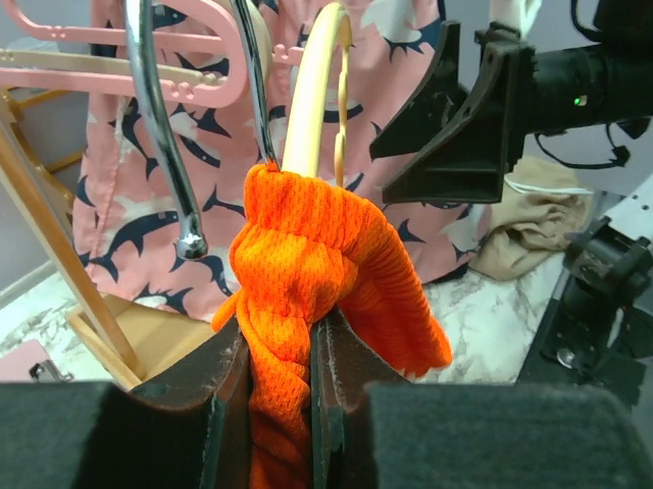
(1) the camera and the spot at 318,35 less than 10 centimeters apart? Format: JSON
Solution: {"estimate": false}
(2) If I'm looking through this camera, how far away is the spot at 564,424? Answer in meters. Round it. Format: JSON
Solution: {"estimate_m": 0.03}
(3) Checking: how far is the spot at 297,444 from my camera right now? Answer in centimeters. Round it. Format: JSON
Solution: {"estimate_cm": 10}
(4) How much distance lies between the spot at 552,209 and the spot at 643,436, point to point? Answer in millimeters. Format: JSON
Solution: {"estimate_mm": 359}
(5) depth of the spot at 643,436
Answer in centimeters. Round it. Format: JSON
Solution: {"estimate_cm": 49}
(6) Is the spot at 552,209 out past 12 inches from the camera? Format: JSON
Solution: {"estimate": true}
